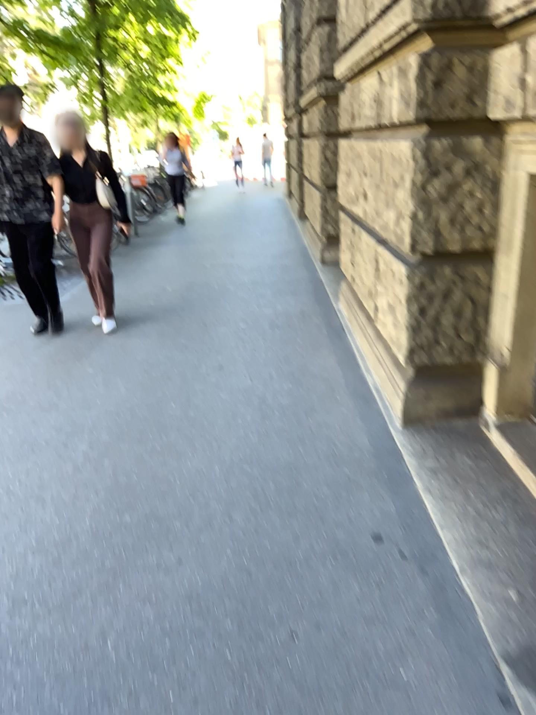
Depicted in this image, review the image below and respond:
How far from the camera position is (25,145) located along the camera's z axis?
4328 millimetres

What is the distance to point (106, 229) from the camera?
4555mm

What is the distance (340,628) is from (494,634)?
41cm

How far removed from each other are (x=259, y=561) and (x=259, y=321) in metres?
2.80

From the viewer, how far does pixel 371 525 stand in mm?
2125

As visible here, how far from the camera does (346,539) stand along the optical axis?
6.77ft

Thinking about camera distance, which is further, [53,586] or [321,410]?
[321,410]

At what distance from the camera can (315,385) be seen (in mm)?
3389

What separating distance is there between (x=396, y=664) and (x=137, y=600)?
2.61 ft

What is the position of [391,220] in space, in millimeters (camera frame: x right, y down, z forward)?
(558, -617, 2750)

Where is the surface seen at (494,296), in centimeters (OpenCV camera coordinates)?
(92, -24, 245)

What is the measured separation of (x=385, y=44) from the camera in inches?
103

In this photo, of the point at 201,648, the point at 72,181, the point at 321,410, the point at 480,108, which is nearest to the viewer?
the point at 201,648

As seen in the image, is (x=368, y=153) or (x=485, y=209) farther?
(x=368, y=153)

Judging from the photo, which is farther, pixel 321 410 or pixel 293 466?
pixel 321 410

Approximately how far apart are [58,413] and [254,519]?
1526mm

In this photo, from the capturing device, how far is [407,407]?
9.06 ft

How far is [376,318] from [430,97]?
4.15 ft

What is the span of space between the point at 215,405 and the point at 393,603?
5.48 ft

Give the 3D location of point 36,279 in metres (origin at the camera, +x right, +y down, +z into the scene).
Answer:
(-1.75, -0.57, 4.51)

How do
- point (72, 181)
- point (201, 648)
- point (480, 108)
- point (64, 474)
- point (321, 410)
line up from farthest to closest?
point (72, 181) → point (321, 410) → point (64, 474) → point (480, 108) → point (201, 648)

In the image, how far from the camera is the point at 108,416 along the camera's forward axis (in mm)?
3168

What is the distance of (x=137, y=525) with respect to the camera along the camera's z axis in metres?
2.22
